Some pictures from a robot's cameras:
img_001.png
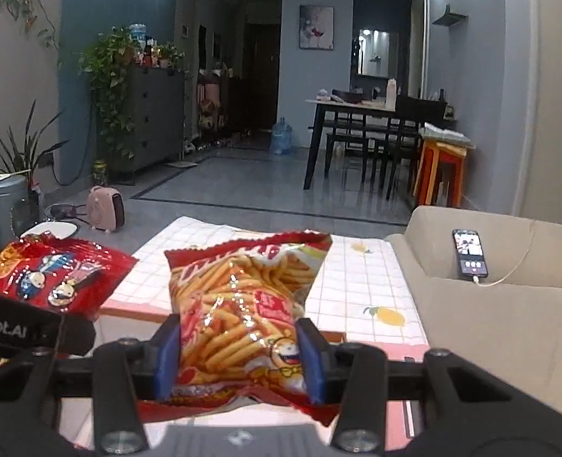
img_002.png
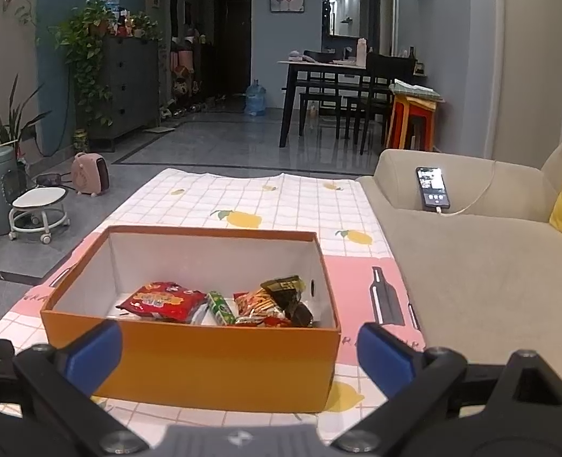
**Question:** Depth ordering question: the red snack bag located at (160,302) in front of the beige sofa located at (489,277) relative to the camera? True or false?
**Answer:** true

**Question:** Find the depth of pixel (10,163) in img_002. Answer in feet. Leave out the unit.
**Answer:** 5

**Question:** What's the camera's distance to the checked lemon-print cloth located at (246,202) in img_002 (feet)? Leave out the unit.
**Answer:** 3

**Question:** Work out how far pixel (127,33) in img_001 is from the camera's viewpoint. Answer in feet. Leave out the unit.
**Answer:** 9

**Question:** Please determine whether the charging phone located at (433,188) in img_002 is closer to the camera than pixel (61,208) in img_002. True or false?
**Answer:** true

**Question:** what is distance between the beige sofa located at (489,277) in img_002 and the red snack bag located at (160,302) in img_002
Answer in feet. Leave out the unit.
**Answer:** 2

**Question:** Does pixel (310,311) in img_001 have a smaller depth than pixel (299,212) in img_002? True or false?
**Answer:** true

